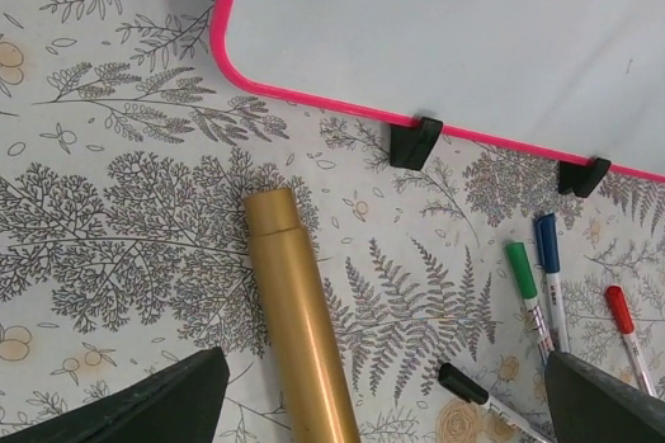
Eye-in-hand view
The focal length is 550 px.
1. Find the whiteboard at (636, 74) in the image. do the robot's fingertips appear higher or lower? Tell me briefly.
In the image, the robot's fingertips appear lower than the whiteboard at (636, 74).
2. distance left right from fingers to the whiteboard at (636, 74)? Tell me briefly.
Approximately 151 mm right.
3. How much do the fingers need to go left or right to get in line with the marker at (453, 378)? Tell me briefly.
About 42 mm right, I think.
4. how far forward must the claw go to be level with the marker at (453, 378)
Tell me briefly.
101 mm or so.
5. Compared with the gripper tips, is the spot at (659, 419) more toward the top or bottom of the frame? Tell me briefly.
The spot at (659, 419) is nearer the bottom of the frame than the gripper tips.
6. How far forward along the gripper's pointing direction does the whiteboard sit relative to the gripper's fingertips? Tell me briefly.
Roughly 232 mm ahead of the tips.
